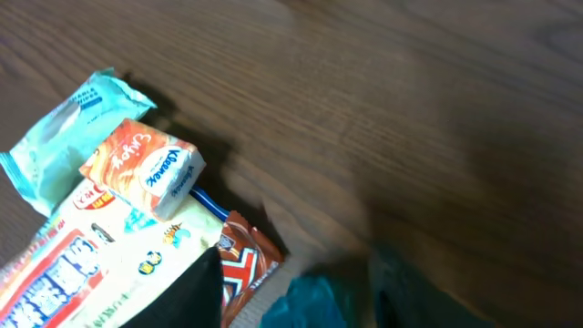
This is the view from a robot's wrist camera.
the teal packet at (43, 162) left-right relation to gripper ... Left.
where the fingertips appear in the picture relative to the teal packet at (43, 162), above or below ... Below.
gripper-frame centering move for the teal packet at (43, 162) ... Left: 19.0 cm, then down: 2.2 cm.
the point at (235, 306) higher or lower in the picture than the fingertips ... Lower.
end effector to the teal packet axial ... 13.2 cm.
